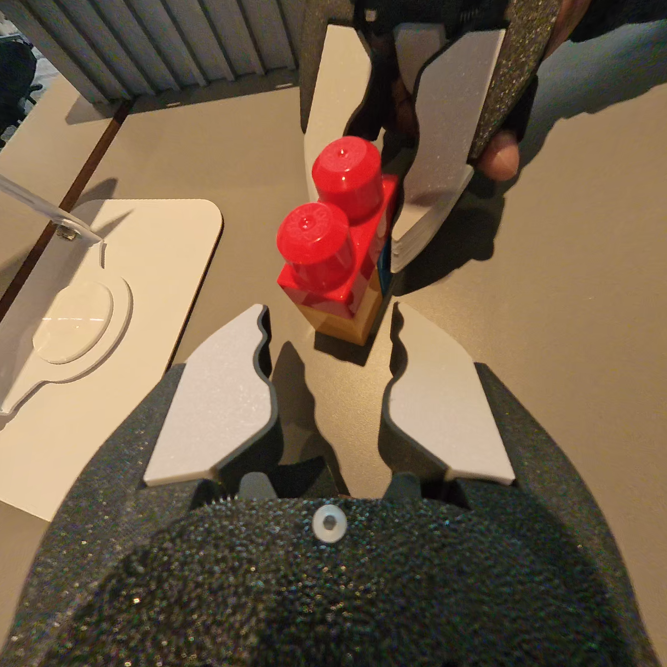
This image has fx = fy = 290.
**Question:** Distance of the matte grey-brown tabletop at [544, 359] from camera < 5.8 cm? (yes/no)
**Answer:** no

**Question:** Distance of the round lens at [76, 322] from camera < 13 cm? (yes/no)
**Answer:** no

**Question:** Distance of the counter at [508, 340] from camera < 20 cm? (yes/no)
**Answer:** yes

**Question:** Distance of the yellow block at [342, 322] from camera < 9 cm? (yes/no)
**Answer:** no

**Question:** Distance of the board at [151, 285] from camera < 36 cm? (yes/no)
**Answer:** yes

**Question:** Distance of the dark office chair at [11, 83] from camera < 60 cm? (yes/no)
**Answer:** no

